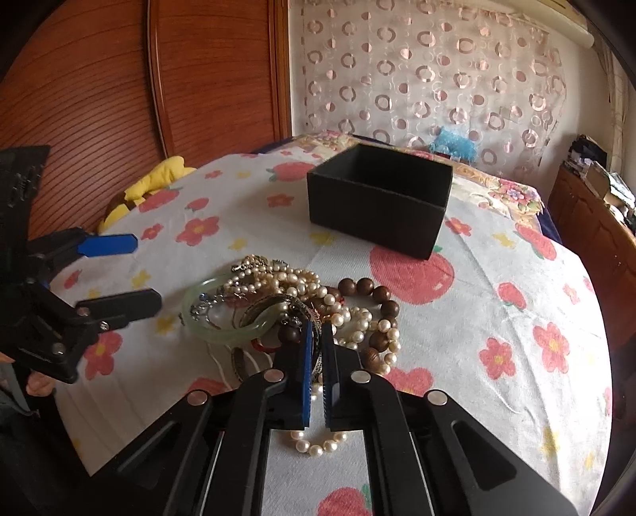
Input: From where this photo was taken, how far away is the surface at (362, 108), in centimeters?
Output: around 176.0 centimeters
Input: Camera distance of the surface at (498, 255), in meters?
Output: around 0.215 meters
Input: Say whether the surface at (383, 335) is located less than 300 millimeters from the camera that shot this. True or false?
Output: true
